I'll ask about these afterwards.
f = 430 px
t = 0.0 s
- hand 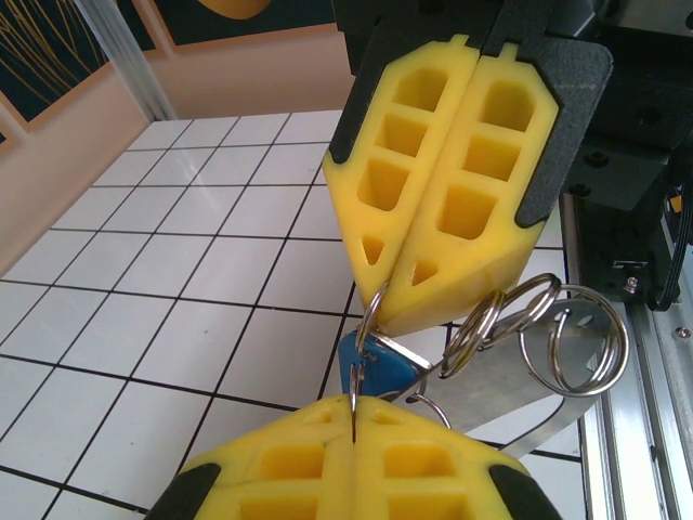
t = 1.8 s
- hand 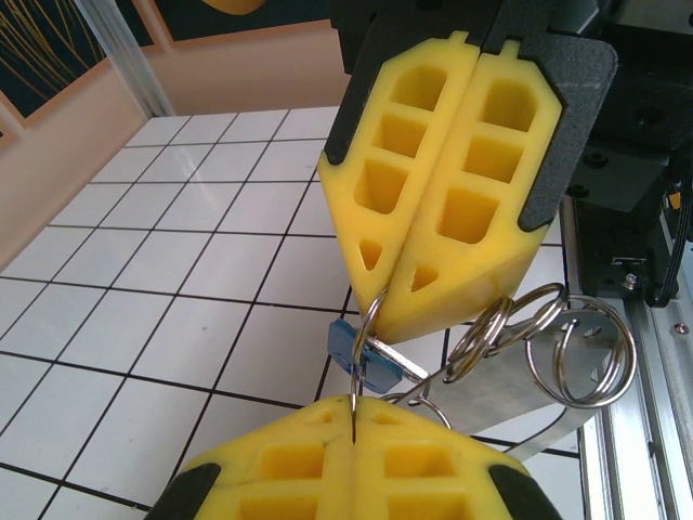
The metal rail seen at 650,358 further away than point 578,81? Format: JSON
{"result": true}

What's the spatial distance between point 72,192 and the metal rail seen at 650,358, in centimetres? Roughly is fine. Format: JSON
{"result_cm": 80}

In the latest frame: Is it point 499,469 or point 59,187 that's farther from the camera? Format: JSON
{"result": "point 59,187"}

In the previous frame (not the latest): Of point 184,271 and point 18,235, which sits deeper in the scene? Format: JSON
{"result": "point 18,235"}

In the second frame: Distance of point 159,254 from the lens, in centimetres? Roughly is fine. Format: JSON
{"result_cm": 54}

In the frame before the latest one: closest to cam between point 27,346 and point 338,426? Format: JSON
{"result": "point 338,426"}

